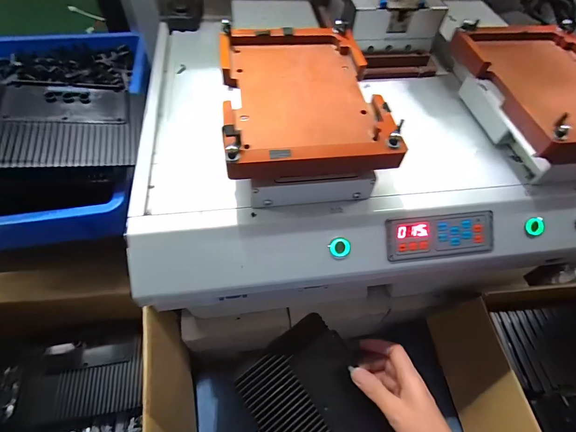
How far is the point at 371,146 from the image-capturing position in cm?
28.7

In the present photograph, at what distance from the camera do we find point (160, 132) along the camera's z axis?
37.0cm

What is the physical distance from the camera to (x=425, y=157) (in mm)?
403

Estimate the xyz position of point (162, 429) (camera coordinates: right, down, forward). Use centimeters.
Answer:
(-16.1, 27.6, 41.6)

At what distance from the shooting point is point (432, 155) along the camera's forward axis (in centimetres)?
40.2

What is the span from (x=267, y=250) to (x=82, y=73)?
0.498 metres

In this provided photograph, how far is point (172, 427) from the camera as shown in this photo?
1.482ft

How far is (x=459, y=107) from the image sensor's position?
42.3 centimetres

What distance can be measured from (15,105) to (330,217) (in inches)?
15.64

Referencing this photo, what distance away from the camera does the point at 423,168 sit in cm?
39.6

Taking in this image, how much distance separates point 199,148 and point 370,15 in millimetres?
271

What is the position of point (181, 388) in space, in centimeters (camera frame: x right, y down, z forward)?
(-17.4, 28.0, 52.3)

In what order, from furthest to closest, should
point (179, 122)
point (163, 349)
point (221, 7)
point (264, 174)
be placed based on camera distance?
point (221, 7)
point (163, 349)
point (179, 122)
point (264, 174)

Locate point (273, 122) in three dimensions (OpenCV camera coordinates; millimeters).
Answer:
(-14, -92, 314)

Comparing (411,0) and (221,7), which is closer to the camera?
(411,0)

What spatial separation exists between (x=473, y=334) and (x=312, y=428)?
32.9cm

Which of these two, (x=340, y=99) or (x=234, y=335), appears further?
(x=234, y=335)

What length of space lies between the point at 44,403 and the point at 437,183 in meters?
0.664

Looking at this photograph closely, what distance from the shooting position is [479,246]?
338 millimetres

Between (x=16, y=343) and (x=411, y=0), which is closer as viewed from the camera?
(x=411, y=0)

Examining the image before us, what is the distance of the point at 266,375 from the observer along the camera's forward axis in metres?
0.365

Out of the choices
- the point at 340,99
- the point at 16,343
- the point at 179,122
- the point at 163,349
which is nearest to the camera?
the point at 340,99

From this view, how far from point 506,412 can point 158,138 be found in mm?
608
